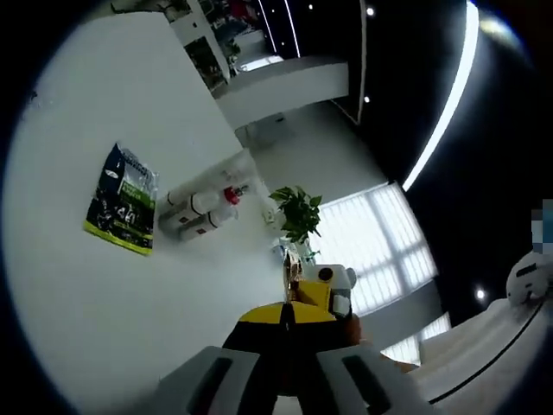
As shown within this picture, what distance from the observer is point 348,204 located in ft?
8.564

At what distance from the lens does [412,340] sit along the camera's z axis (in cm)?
174.6

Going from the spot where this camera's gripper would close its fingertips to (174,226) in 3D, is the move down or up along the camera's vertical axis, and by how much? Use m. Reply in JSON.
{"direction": "up", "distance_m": 0.039}

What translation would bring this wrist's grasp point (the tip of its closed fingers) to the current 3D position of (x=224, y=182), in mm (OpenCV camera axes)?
(-90, -106, 140)

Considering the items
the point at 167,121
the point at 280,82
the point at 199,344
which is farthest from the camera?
the point at 280,82

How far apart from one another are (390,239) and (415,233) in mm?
471

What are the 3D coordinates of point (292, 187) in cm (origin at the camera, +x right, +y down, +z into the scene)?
(11.9, -50.2, 283.2)

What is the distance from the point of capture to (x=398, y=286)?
208.3 cm

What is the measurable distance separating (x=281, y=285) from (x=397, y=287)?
206.1 cm

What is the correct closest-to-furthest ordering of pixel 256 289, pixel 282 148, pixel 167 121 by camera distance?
pixel 167 121, pixel 256 289, pixel 282 148

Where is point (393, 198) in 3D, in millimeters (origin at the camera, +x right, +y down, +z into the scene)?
(1712, -328, 2502)

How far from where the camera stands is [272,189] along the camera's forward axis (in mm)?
2880

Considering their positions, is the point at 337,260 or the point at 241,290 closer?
the point at 241,290

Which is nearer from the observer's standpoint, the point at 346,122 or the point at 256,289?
the point at 256,289

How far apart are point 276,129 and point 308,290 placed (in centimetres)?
363.9

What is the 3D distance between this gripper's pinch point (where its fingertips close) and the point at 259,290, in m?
0.526

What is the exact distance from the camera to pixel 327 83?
222.3cm

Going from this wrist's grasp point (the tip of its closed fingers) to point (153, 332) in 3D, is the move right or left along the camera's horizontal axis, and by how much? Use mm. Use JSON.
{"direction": "left", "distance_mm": 169}

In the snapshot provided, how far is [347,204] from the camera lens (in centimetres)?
261.3

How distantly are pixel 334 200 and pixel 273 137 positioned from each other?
170.8cm

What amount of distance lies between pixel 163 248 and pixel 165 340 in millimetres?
147

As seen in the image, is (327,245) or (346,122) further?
(346,122)

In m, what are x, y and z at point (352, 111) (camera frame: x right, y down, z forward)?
(1.336, -2.148, 2.992)

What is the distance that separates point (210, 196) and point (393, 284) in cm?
264.2

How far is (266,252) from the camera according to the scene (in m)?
0.900

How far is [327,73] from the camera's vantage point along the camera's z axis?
204.7 centimetres

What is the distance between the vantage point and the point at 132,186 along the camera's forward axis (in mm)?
205
